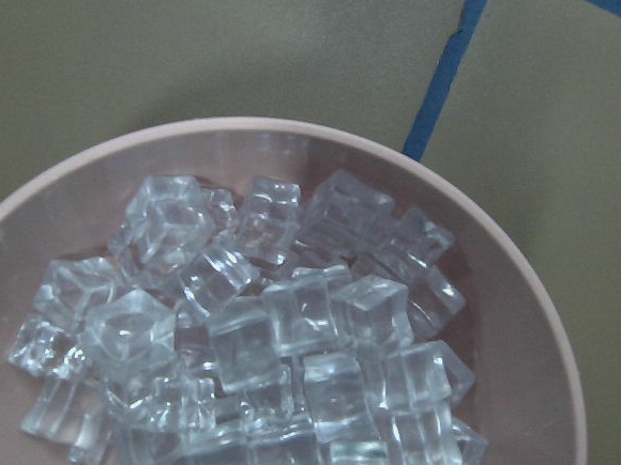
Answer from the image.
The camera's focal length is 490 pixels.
The pink bowl at (67, 217) is it farther from camera than the spot at pixel (58, 26)? Answer yes or no.
no
From where this photo was taken, how far away is the spot at pixel (419, 79)?
9.2 inches
What's the as-the-crow-flies distance from the spot at pixel (190, 114) to the pink bowl at (67, 217)?
3.5 inches
depth of the spot at pixel (292, 104)
9.1 inches
From the camera, how far is the spot at pixel (141, 273)?
7.0 inches
I want to know how far the spot at pixel (419, 79) is from the spot at pixel (141, 273).
6.0 inches
distance camera the spot at pixel (322, 84)
9.1 inches
Which one is closer to the lens, the spot at pixel (190, 114) or the spot at pixel (109, 315), in this image?
the spot at pixel (109, 315)
